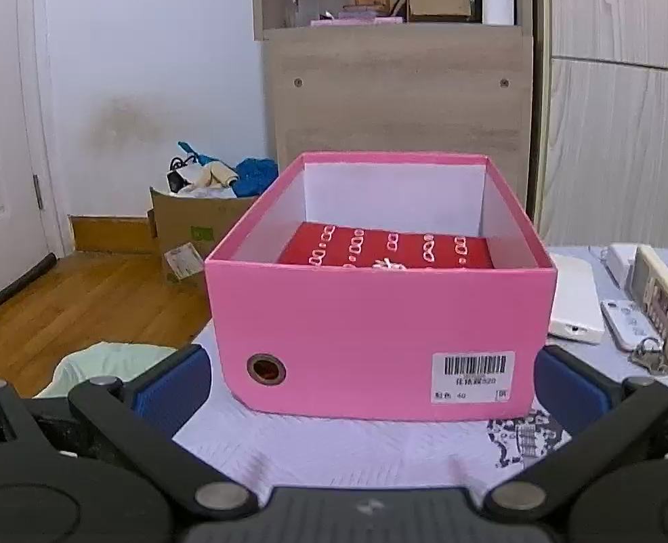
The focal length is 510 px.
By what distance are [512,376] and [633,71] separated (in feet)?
2.180

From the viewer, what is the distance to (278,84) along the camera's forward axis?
0.851 meters

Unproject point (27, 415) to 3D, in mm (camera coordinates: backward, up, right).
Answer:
(-75, -26, -54)

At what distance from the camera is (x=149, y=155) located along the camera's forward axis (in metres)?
1.385

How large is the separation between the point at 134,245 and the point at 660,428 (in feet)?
5.207

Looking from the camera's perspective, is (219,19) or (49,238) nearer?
(219,19)

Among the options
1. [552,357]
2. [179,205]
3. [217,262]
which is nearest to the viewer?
[552,357]

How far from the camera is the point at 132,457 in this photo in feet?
0.230

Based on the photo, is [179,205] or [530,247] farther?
[179,205]

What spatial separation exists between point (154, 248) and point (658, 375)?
141.3 centimetres

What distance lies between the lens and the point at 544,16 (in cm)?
68.8

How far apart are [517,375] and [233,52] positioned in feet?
3.847

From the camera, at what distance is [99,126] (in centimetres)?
137.8

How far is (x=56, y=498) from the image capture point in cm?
5.6

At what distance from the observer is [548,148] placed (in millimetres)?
766

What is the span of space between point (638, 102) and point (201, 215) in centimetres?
91.4

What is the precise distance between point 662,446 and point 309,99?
84.9cm

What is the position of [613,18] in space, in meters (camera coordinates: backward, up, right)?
(-0.648, 0.402, 0.448)

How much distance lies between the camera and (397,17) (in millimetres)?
868

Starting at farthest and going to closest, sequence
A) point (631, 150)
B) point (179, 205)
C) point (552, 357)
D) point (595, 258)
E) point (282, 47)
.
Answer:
1. point (179, 205)
2. point (282, 47)
3. point (631, 150)
4. point (595, 258)
5. point (552, 357)

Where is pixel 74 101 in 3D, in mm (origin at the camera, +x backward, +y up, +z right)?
(-1353, 507, -813)

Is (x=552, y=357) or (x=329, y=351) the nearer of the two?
(x=552, y=357)

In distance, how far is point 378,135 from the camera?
0.851 metres
